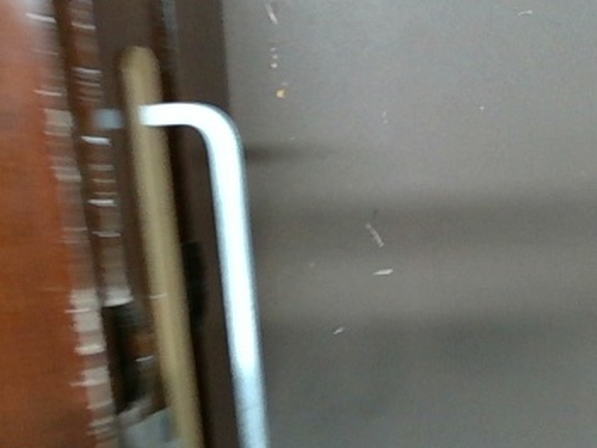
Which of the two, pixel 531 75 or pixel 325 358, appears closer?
pixel 531 75

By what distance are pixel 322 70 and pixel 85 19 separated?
203 millimetres

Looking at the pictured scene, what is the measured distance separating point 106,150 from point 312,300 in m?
0.23

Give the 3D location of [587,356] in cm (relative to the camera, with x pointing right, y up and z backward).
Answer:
(17.5, -8.0, -40.4)

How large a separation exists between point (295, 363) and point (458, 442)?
11.6cm

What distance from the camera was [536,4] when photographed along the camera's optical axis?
358mm

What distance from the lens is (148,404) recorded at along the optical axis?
0.23 m

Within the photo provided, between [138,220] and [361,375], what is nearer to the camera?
[138,220]

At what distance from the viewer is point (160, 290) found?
232mm

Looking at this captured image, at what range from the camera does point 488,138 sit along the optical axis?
37.8cm

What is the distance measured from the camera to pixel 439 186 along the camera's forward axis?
0.39 m

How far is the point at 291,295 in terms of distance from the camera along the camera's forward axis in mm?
410

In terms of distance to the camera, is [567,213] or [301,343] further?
[301,343]

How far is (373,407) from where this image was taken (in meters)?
0.42

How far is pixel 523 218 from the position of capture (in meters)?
0.39

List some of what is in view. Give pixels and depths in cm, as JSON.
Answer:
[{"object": "thin pale wood strip", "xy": [162, 310], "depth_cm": 23.3}, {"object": "handle", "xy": [238, 297], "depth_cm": 24.4}]

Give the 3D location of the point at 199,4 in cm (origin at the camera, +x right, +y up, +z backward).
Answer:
(-4.8, 10.7, -31.8)

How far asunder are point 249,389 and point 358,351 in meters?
0.18
